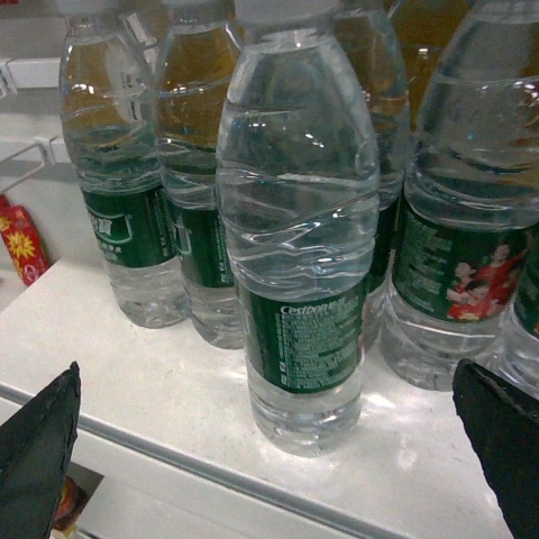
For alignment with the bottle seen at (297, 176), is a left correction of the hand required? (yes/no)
no

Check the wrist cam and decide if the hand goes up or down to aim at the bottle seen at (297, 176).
up

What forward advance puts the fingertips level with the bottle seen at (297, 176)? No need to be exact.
7 centimeters

